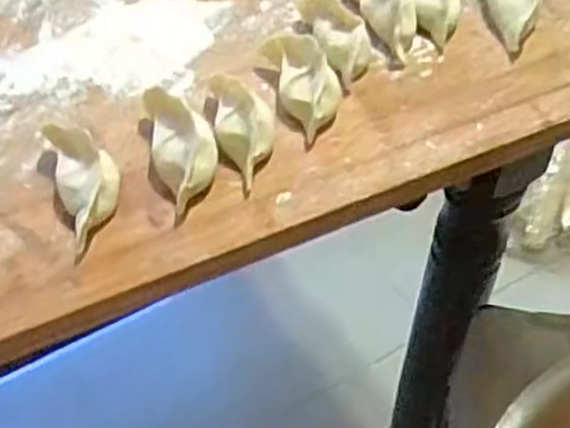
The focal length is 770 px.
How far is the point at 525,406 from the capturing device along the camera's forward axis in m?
0.52

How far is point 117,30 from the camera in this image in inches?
16.96

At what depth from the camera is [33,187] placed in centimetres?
35.7

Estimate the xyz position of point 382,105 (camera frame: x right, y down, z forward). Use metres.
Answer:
(0.049, -0.055, 0.392)

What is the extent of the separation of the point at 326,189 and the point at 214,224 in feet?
0.18

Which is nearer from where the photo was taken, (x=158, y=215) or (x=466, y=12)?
(x=158, y=215)

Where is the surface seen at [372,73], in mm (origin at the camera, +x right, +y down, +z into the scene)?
(46, -75, 410)

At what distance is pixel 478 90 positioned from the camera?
0.40 m

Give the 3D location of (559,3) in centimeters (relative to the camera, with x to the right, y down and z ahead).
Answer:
(15.8, -12.1, 44.8)

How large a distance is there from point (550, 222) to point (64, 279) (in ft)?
3.47

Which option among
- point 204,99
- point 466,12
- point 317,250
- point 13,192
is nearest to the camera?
point 13,192

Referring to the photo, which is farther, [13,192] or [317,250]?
[317,250]

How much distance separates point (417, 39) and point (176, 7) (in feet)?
0.46

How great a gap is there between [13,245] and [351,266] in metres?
0.90

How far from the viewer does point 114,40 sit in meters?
0.42

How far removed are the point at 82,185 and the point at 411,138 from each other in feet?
0.52

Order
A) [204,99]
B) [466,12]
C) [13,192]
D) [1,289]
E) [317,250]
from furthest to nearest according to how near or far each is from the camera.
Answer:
[317,250] > [466,12] > [204,99] > [13,192] > [1,289]

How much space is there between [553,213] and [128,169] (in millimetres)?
1017

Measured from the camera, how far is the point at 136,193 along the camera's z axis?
0.35 metres

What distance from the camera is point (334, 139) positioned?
1.235 ft

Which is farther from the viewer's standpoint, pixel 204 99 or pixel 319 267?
pixel 319 267

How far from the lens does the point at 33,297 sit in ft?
1.04

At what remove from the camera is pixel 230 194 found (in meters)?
0.35
